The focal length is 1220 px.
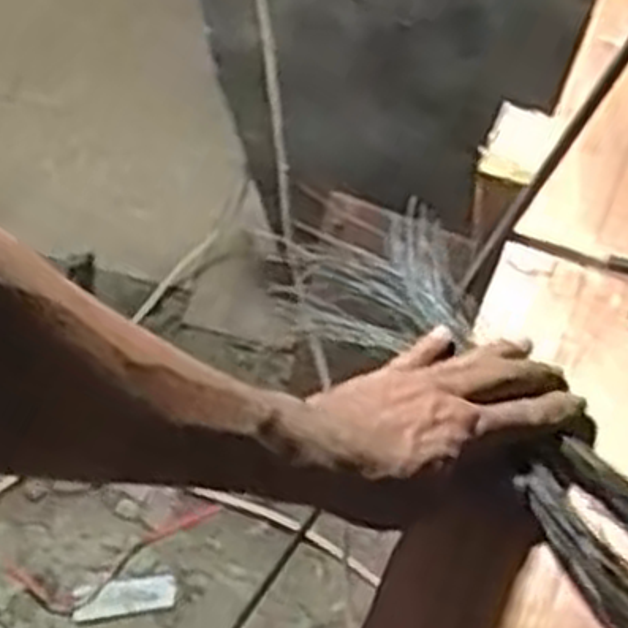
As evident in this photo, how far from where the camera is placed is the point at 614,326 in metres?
0.72

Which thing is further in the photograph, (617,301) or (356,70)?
(356,70)

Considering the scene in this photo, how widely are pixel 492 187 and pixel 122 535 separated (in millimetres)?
879

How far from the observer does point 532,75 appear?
37.83 inches

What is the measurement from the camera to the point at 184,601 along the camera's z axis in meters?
1.45

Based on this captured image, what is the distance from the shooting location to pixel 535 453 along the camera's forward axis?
0.66m

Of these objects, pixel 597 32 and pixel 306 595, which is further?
pixel 306 595

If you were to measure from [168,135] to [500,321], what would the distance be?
1083mm

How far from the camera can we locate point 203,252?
1.72 metres

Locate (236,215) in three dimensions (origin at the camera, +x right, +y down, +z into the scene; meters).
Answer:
(-0.104, -0.130, 1.671)

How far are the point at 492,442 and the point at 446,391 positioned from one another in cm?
3.6

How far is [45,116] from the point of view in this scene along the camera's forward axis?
1.79 m

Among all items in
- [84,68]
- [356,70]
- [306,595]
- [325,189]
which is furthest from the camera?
[84,68]

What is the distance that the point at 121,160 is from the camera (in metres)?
1.76

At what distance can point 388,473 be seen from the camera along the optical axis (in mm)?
586

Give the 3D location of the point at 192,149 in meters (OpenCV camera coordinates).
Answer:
(-0.166, -0.223, 1.710)

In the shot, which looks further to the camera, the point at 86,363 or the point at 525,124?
the point at 525,124

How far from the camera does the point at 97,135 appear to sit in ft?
5.81

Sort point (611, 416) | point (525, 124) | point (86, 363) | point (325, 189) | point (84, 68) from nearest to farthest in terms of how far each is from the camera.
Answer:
point (86, 363) → point (611, 416) → point (525, 124) → point (325, 189) → point (84, 68)

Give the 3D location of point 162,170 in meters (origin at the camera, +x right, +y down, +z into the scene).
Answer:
(-0.210, -0.198, 1.735)

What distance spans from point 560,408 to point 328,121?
1.870 feet

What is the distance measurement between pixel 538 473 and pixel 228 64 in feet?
1.79

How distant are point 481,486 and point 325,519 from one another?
840 mm
